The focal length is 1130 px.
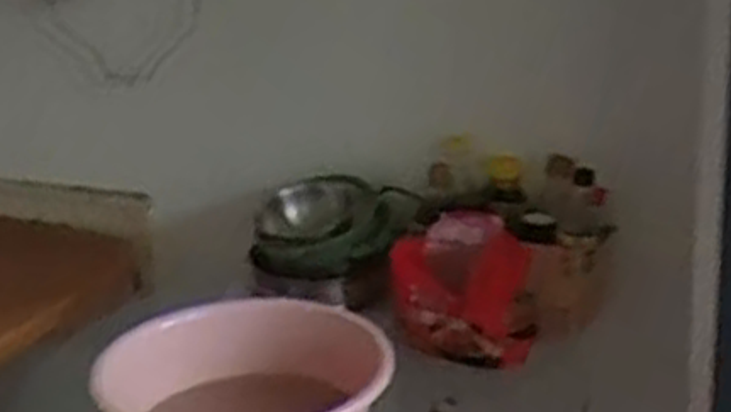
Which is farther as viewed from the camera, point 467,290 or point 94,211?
point 94,211

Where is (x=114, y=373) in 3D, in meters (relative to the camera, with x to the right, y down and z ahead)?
(-0.294, 0.197, 1.345)

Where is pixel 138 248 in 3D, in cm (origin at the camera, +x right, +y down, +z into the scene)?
(-38.7, 7.2, 194.4)

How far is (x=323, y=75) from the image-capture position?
1.734 metres

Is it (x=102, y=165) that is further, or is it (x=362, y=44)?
(x=102, y=165)

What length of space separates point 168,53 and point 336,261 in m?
0.447

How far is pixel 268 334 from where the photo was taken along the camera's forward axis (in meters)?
1.410

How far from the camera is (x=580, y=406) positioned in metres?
1.416

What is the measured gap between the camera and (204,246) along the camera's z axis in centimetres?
192.6

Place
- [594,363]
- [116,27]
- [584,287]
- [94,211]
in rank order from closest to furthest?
[594,363] → [584,287] → [116,27] → [94,211]

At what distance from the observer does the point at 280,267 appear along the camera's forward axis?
5.376ft

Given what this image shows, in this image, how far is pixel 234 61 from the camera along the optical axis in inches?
69.80

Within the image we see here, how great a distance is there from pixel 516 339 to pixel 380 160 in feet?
1.418

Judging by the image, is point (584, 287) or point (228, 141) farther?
point (228, 141)

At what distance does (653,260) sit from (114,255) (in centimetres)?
89.6

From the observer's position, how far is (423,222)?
65.78 inches

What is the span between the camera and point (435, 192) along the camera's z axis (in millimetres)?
1704

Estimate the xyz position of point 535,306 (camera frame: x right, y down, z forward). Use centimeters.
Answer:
(23.5, 13.9, 155.9)

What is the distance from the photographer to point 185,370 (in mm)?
1377

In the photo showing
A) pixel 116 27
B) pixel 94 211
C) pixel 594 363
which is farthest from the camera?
pixel 94 211

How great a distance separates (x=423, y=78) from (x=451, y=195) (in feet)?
0.625

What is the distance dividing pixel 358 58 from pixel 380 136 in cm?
17.0

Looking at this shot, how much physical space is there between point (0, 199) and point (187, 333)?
2.604 ft
